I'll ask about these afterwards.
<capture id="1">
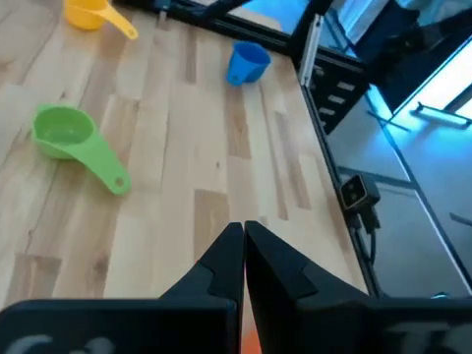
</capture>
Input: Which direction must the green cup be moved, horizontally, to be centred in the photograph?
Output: right
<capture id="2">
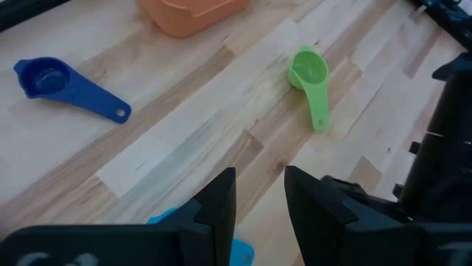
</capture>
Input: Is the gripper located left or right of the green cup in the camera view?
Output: left
